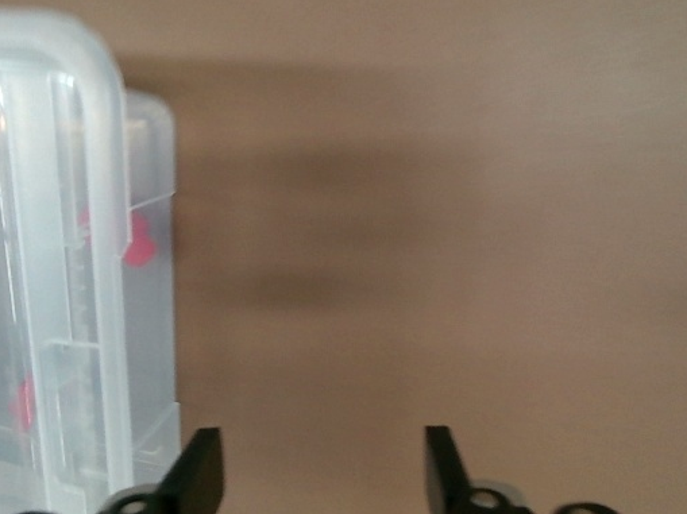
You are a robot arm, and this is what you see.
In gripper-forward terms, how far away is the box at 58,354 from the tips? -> Roughly 5.4 in ahead of the tips.
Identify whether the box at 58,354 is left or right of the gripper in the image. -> That's left.
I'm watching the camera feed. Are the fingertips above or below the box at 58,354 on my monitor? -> The fingertips appear below the box at 58,354 in the 2D image.
